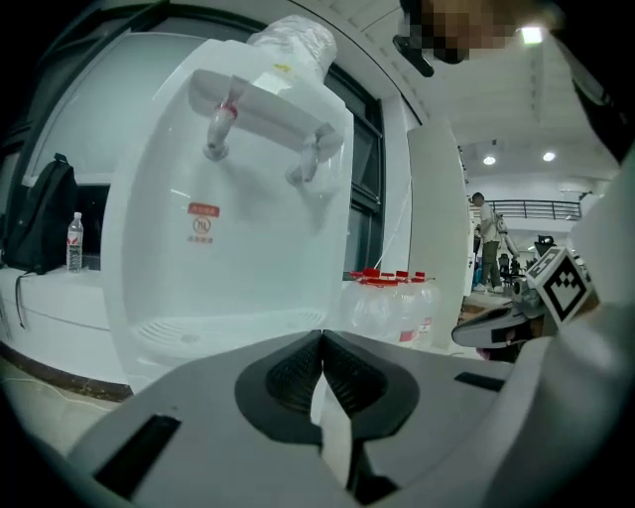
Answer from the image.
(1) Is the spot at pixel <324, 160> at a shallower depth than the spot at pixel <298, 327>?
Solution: no
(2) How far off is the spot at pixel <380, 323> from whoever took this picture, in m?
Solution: 0.405 m
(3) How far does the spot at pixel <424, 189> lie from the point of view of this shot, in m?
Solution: 0.987 m
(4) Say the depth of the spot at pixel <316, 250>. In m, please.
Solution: 0.230 m
